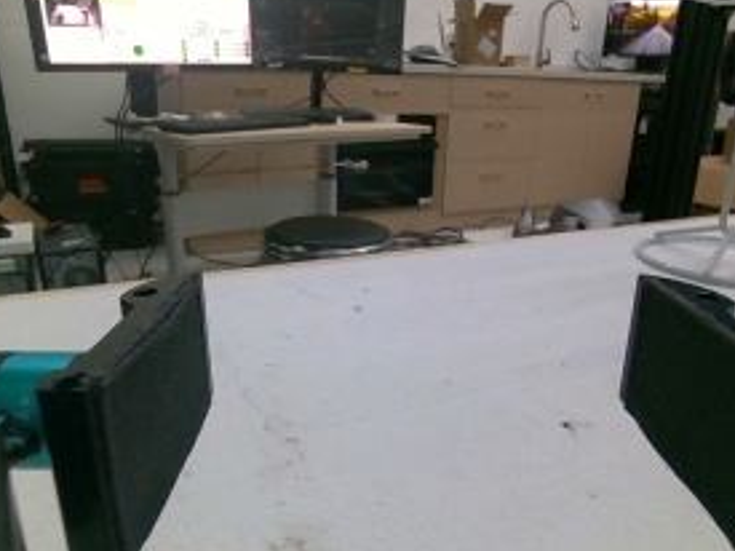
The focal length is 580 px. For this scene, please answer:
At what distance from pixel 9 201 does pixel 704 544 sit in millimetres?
2622

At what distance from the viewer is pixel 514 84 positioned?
9.198 feet

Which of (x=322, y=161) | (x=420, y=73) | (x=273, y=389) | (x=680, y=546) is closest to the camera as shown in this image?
(x=680, y=546)

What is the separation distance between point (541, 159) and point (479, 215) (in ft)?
1.431

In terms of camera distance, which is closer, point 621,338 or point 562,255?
point 621,338

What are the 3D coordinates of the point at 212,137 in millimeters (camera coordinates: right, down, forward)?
(-380, -337, 1417)

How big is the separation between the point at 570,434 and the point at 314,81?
6.463 feet

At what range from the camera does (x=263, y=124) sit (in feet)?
5.111

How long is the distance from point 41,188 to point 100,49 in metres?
1.008

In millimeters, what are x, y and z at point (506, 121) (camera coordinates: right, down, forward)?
(678, -752, 2851)

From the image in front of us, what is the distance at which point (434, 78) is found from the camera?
8.663 feet

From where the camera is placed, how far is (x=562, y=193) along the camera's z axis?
10.195 feet

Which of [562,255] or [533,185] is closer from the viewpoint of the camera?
[562,255]

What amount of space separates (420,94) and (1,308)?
97.53 inches

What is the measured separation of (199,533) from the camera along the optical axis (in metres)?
0.187

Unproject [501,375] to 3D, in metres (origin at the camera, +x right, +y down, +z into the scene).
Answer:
(0.069, 0.052, 0.303)

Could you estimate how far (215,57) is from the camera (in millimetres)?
1713

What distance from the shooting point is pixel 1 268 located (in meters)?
1.315

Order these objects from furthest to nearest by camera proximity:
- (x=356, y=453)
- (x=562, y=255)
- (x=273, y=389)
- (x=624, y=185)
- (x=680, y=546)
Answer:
(x=624, y=185) → (x=562, y=255) → (x=273, y=389) → (x=356, y=453) → (x=680, y=546)

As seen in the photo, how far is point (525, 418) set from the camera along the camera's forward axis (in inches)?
10.36

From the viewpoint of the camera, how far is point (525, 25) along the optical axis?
318.5 centimetres

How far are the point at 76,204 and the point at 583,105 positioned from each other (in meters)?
2.459
